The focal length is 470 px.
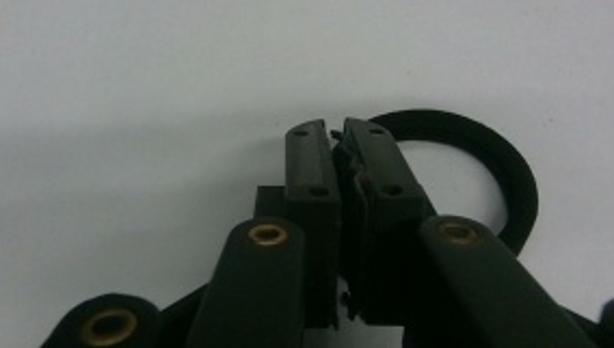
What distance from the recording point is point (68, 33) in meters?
0.13

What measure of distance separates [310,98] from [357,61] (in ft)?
0.06

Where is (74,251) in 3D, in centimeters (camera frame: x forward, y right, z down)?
(10.8, -5.4, 1.8)

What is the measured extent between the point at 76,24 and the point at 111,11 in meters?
0.01

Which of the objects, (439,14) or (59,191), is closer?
(59,191)

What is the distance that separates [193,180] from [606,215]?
0.328ft

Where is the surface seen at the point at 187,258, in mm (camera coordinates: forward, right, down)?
(108, -28, 19)

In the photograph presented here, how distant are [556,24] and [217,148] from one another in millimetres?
106

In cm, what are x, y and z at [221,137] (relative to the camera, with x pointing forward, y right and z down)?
(12.1, -2.2, -1.0)

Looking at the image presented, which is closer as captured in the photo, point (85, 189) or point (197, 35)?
point (85, 189)

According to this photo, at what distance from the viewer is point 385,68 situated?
0.13 metres

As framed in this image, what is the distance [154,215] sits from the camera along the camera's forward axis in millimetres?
112

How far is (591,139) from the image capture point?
0.12 meters

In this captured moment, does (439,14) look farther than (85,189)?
Yes

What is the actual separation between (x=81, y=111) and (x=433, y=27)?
10.3 centimetres

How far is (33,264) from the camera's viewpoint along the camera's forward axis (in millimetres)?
106

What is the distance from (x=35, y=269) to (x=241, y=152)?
0.05m

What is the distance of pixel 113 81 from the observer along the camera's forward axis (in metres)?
0.13

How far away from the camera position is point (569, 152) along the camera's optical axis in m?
0.12

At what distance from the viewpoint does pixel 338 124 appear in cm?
12.4

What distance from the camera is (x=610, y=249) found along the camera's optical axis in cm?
11.2
